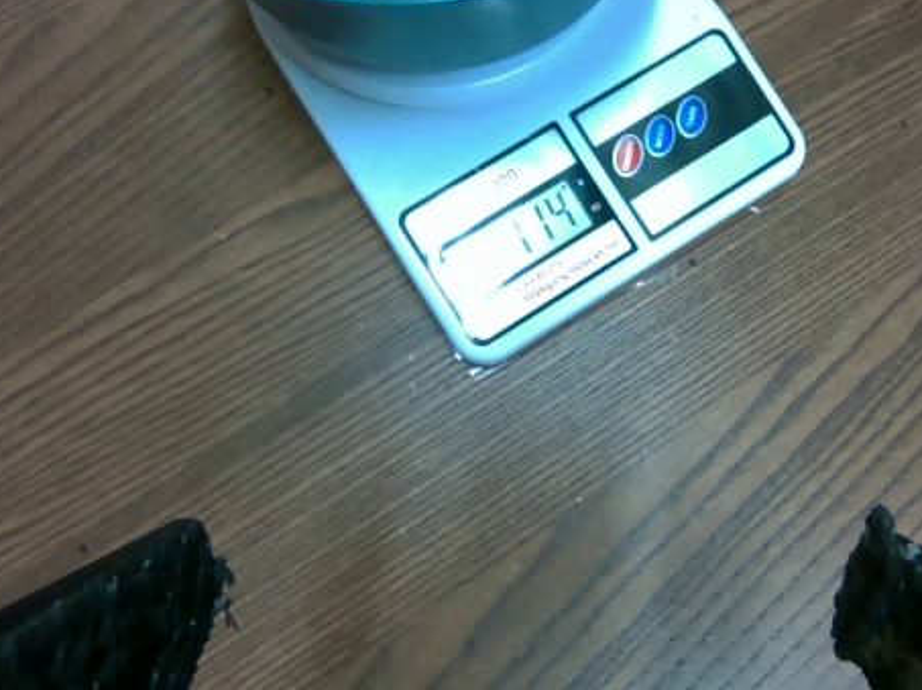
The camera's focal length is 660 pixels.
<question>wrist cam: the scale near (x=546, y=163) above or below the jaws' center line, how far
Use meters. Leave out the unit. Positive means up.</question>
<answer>+0.020</answer>
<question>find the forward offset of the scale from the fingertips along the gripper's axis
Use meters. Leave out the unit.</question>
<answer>0.167</answer>
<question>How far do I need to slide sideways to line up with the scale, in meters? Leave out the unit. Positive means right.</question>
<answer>+0.002</answer>
